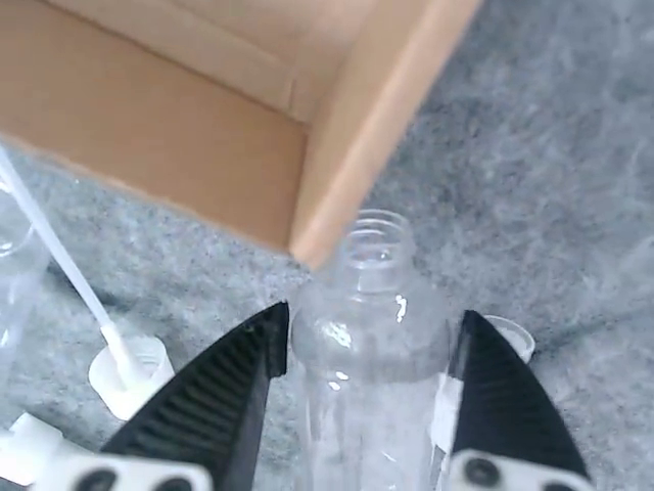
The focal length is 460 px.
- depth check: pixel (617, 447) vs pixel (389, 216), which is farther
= pixel (617, 447)
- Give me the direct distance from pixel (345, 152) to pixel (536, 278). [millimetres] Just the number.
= 100
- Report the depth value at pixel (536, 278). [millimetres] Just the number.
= 138
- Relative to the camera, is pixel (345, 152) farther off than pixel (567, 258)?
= No
